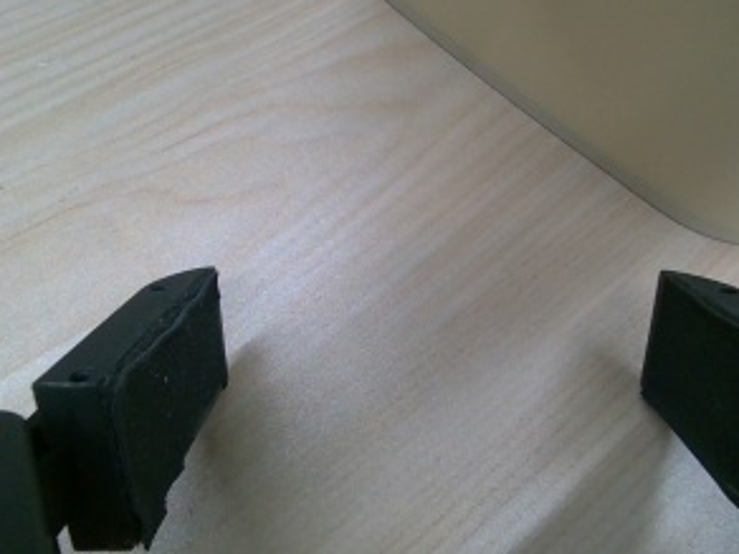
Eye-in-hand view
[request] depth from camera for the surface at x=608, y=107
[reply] 0.112 meters
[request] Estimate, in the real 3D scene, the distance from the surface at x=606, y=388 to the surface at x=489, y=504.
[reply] 0.030 meters
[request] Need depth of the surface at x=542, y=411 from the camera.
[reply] 0.095 meters
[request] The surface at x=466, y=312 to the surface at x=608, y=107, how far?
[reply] 0.052 meters
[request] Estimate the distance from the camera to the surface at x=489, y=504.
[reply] 0.088 meters
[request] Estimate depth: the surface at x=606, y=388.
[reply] 0.097 meters
